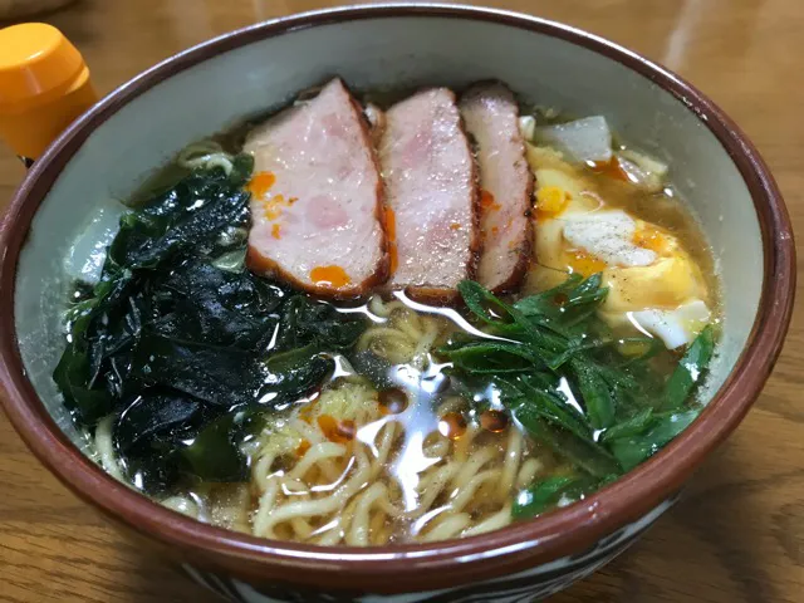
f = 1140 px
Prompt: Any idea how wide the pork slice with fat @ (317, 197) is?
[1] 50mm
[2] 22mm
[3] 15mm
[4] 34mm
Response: 4

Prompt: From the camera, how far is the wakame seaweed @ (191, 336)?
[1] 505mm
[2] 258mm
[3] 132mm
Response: 2

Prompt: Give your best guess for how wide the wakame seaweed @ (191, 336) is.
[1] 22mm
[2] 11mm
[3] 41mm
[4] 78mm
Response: 4

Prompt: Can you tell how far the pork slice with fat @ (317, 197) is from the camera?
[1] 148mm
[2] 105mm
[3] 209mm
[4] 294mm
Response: 4

